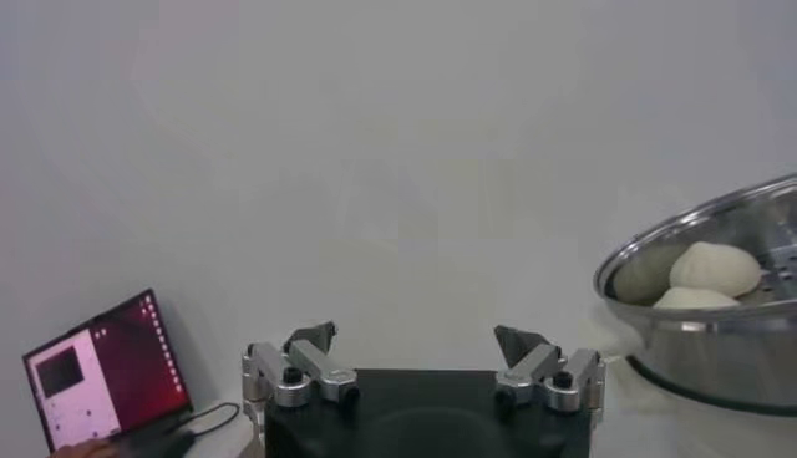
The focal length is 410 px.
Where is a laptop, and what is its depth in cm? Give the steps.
Position in the image: (101, 372)
Edges: (84, 322), (122, 431)
Apparent size = √((122 - 84)² + (431 - 322)²) = 115 px
Real size ≈ 22.8 cm
Depth = focal length · real size / apparent size = 410 · 22.8 / 115 = 81.3 cm
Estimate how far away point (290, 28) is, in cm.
73.5
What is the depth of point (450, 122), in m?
0.698
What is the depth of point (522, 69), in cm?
67.3
